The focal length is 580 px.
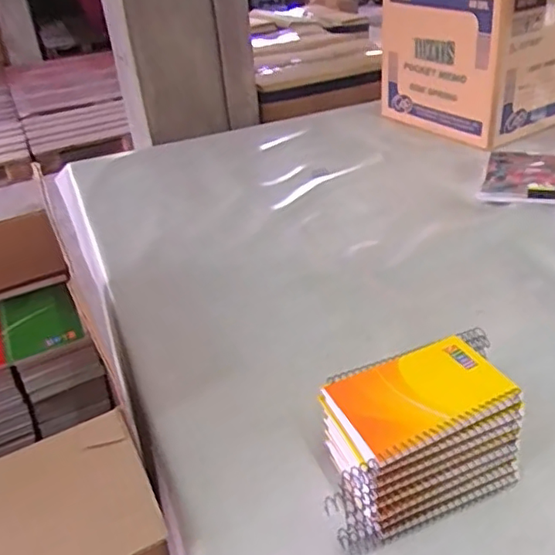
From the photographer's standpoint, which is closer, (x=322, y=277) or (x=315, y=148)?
(x=322, y=277)

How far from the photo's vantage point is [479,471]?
1.489 feet

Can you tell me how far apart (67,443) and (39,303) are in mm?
224

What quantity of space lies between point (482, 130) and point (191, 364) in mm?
681

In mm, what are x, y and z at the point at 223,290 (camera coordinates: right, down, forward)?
(-69, 16, 749)

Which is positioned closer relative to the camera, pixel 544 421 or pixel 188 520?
pixel 188 520

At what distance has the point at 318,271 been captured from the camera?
0.750 m

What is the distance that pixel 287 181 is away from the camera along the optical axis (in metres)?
0.966

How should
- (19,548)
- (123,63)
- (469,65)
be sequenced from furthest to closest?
(123,63)
(469,65)
(19,548)

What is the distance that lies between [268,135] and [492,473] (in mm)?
812

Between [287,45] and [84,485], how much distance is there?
1372 mm

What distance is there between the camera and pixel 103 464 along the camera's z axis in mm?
485

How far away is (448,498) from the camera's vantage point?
452mm

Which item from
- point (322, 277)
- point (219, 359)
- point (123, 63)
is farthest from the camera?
point (123, 63)

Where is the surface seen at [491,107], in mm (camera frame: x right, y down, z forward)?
(365, -290, 967)

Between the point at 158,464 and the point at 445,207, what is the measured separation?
55.9cm

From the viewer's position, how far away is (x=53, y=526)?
1.464 ft

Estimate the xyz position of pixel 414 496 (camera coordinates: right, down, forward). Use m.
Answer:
(0.103, 0.163, 0.438)

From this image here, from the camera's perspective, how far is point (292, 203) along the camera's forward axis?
2.989 ft

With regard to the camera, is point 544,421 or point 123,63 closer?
point 544,421

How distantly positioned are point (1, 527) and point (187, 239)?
18.28 inches

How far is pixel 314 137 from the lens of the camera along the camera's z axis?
1.140m

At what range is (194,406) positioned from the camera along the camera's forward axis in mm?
573
